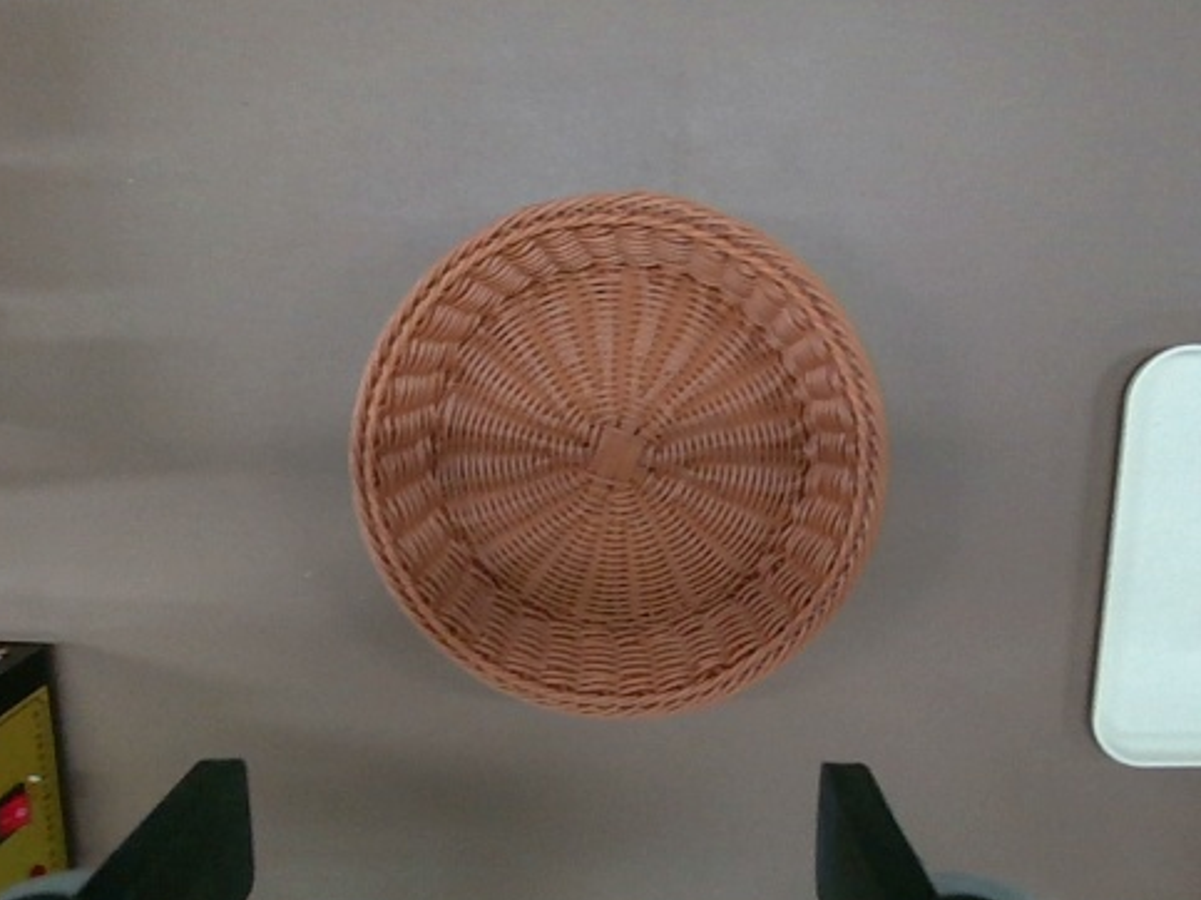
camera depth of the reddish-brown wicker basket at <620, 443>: 56.7 cm
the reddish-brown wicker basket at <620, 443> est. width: 29.0 cm
